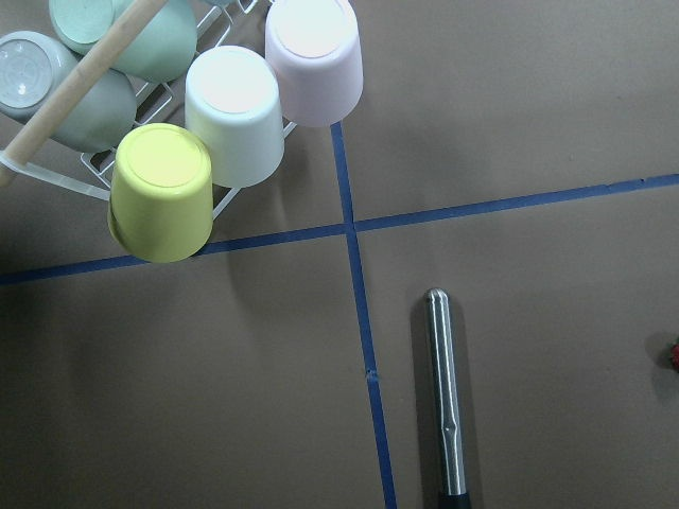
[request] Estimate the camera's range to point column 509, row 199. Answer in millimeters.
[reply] ~445 millimeters
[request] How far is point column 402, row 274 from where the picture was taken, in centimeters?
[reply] ~44.4 centimeters
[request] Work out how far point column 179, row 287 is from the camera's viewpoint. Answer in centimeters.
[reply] ~45.2 centimeters
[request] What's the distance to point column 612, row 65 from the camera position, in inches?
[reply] ~17.6 inches
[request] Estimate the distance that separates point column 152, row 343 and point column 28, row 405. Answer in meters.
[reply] ~0.129 meters
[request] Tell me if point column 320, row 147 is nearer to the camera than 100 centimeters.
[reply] Yes
